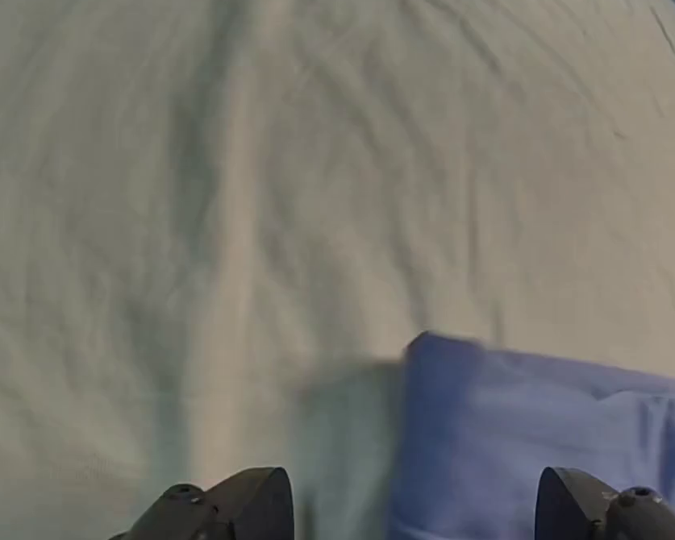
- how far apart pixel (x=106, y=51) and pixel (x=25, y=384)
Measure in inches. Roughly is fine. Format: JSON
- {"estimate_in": 5}
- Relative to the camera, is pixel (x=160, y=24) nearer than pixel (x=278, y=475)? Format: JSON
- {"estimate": false}
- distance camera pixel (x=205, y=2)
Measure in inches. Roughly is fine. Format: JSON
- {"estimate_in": 8}
